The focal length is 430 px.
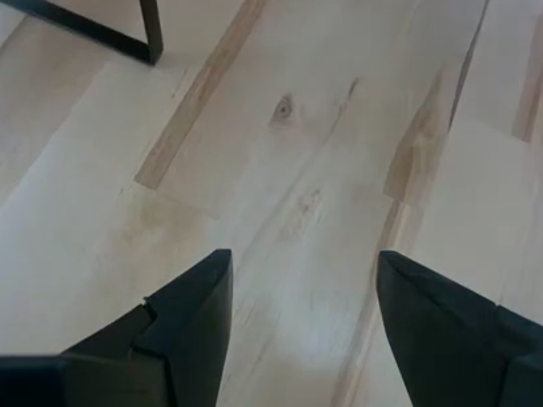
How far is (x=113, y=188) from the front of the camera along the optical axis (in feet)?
0.64

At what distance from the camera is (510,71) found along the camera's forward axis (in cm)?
24.8

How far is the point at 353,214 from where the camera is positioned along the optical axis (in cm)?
20.7

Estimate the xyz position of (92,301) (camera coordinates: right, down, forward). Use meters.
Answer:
(-0.075, 0.041, 0.180)

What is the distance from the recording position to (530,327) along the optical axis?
67mm

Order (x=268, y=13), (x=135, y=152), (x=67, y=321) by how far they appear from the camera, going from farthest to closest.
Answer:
(x=268, y=13) > (x=135, y=152) > (x=67, y=321)

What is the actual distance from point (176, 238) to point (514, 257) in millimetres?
162

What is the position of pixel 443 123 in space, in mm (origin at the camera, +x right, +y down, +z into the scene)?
(92, -43, 231)

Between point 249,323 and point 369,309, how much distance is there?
0.176ft

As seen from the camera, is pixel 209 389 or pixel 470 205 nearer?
pixel 209 389

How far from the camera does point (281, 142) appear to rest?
21.5 centimetres

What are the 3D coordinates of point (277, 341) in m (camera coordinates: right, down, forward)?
(0.002, 0.058, 0.184)

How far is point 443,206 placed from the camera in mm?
214

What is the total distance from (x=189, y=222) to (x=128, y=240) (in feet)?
0.09

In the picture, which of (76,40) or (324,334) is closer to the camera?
(324,334)

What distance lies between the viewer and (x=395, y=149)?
0.22 m

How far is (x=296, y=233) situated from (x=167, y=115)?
8.6 cm

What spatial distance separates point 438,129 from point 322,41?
8.0cm

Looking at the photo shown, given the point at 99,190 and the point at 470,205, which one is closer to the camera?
the point at 99,190

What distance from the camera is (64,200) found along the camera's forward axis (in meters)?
0.19

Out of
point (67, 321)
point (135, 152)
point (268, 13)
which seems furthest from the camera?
point (268, 13)

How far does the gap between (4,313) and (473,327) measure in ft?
0.58

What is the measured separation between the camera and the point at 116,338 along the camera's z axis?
0.06m
